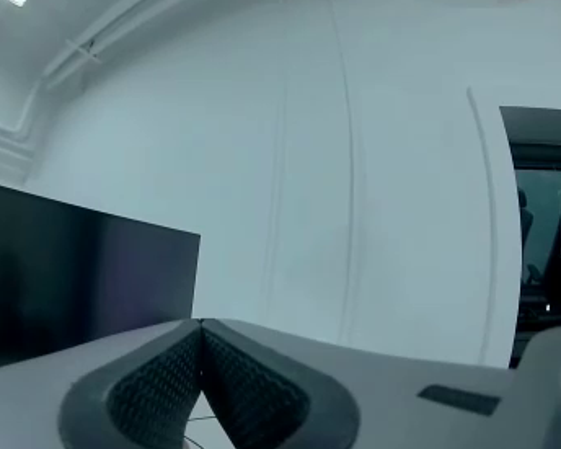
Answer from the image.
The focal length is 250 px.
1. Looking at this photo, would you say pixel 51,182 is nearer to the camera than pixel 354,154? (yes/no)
No
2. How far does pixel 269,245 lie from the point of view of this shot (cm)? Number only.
105.0
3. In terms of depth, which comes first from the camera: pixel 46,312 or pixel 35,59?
pixel 46,312
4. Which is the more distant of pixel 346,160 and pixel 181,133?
pixel 181,133
